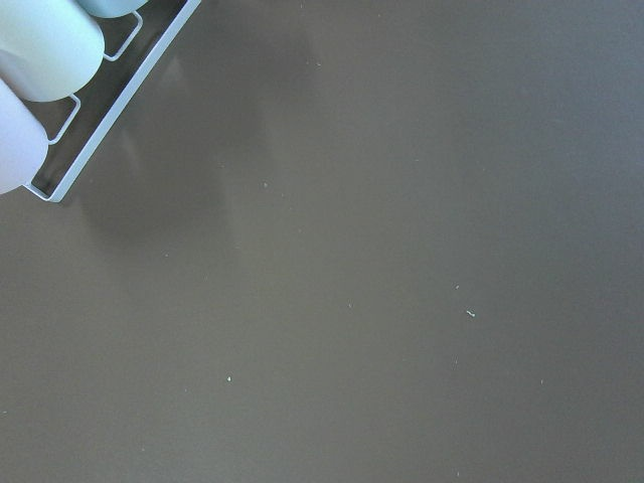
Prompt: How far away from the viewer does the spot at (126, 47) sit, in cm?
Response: 39.5

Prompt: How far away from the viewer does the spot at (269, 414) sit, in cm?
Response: 38.6

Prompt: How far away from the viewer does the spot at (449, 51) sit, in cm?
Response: 38.7

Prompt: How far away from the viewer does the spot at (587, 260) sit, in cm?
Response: 37.8

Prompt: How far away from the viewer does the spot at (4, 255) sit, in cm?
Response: 39.9

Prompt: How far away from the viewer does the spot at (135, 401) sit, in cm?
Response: 39.1

